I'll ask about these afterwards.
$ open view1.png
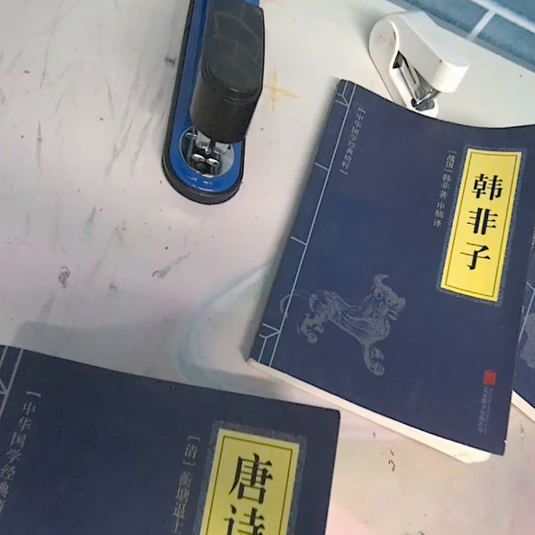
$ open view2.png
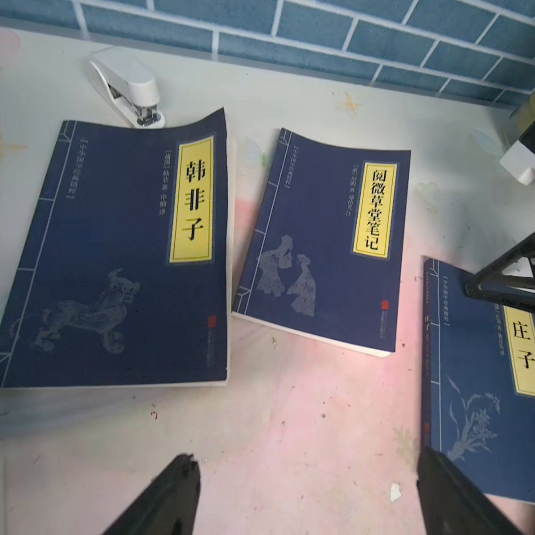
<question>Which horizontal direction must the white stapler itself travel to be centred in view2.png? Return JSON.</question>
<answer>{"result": "right"}</answer>
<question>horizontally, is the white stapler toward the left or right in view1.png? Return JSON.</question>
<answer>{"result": "right"}</answer>
